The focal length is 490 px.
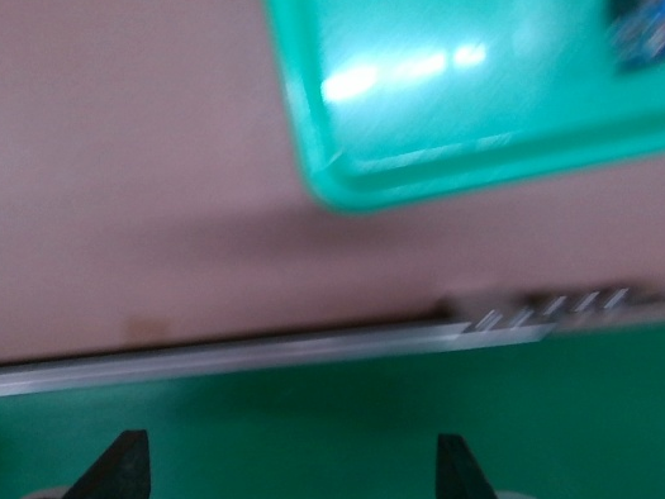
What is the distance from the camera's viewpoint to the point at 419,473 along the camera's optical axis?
241mm

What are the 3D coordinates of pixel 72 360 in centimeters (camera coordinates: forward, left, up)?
(31.6, 17.0, -7.3)

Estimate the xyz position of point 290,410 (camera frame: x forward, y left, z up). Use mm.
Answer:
(238, 21, -80)

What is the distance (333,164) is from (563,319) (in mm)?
142

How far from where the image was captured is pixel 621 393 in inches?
9.00

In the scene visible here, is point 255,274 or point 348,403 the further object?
point 255,274

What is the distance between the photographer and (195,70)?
0.28m

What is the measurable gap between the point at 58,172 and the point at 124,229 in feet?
0.17

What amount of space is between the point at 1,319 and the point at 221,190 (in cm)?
17.1

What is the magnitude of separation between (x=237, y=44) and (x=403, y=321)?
0.18 metres

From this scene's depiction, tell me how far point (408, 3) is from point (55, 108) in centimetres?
20.9

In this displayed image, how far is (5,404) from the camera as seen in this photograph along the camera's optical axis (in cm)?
24.5

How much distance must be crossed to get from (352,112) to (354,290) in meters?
0.10

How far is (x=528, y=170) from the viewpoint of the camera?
0.26 metres

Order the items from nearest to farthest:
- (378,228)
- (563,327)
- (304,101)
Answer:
(563,327)
(304,101)
(378,228)

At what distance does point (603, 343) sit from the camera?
0.22m

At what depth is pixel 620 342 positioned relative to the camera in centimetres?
22.4

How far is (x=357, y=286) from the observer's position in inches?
11.68

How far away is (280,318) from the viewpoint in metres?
0.30

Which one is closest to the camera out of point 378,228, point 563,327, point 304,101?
point 563,327

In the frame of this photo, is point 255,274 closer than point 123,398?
No

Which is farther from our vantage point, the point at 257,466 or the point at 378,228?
the point at 378,228

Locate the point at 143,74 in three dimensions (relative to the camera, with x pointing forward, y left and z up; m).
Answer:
(0.279, 0.107, 0.099)
